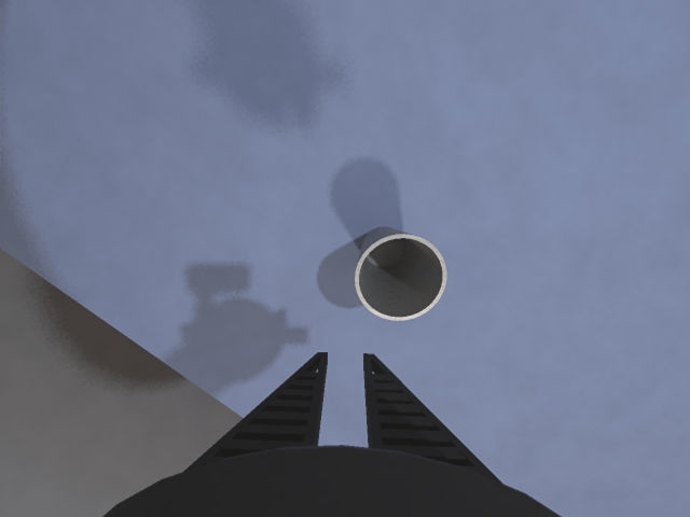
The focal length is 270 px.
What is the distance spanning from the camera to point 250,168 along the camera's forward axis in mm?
284

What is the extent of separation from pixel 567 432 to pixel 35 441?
2.356ft

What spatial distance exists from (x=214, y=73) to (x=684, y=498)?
0.818 metres

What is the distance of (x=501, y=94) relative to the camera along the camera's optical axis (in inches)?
10.37

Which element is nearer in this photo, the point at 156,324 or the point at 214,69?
the point at 214,69

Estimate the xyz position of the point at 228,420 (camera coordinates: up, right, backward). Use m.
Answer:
(-0.348, -0.251, -0.588)

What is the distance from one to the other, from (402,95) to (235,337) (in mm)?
325

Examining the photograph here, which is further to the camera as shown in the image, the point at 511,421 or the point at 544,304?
the point at 511,421

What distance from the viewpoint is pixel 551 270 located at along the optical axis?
30.9 centimetres

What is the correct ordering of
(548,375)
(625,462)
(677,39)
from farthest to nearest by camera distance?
1. (625,462)
2. (548,375)
3. (677,39)

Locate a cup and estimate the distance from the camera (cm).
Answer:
(399, 274), 27.8 cm

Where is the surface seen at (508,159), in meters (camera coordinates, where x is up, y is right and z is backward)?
(0.100, 0.166, -0.279)

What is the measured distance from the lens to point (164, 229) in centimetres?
30.2

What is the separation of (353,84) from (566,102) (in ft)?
0.678

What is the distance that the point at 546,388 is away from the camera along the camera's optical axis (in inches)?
13.77

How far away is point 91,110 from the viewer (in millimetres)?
271

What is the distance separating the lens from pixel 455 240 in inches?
11.86

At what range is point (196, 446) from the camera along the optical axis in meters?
0.507
